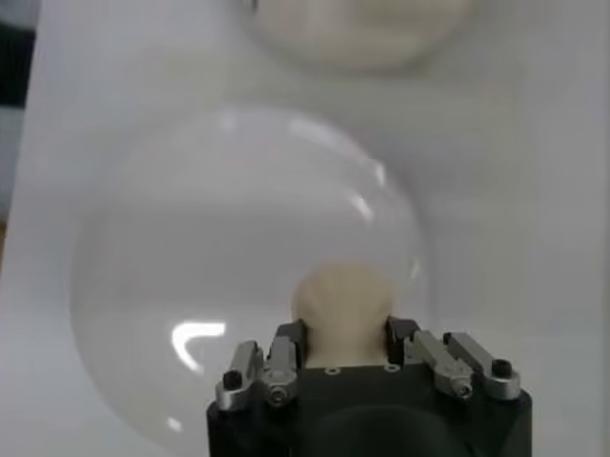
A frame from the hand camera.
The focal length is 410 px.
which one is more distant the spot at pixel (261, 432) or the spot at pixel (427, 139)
spot at pixel (427, 139)
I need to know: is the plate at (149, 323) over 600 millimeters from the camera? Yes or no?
No
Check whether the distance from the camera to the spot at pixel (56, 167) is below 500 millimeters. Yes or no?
Yes
